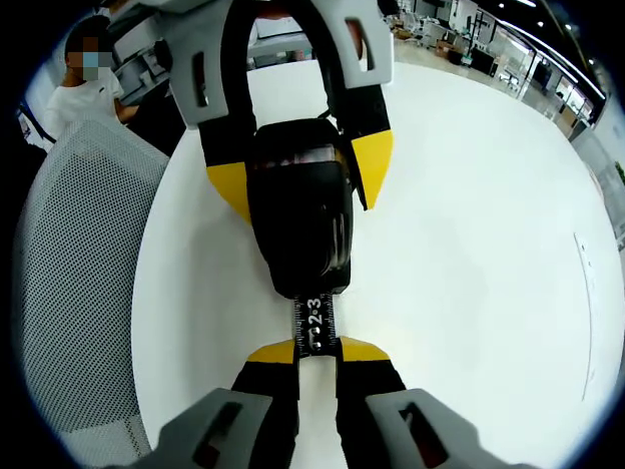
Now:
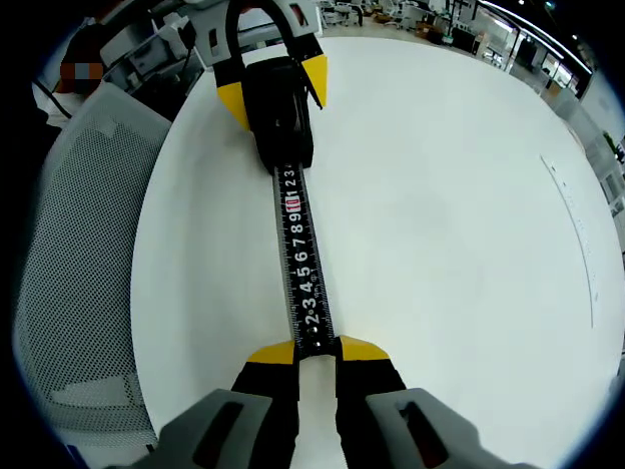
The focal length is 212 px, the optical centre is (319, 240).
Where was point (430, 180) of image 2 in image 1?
[476, 309]
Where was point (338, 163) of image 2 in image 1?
[378, 289]
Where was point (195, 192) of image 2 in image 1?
[194, 295]
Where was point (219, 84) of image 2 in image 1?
[210, 163]
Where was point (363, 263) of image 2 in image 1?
hidden
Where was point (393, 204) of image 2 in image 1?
[433, 348]
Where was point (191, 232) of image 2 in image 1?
[195, 349]
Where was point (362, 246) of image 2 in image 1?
hidden
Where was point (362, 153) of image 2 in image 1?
[408, 272]
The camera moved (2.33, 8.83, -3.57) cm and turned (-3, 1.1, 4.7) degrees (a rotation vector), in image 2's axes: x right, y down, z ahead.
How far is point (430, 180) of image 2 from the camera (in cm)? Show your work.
Same point in image 1: (476, 309)
Lens distortion: too large to triangulate
Estimated depth ≈ 16.3 cm
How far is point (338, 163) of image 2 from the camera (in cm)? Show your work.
Same point in image 1: (378, 289)
Lens distortion: small
Corrected for the turn = (378, 289) rotated by (3, -1.1, -4.7) degrees = (376, 272)
Disparity in y = 272 − 163 = 109 px
Pixels from centre = 272 − 240 = 32 px
Depth = (focal length × move down − pixels from centre × move ahead) / disparity = (212 × 8.83 − 32 × (-3.57)) / 109 = (1871.96 − (-114.24)) / 109 = 1986.2 / 109 = 18.2 cm
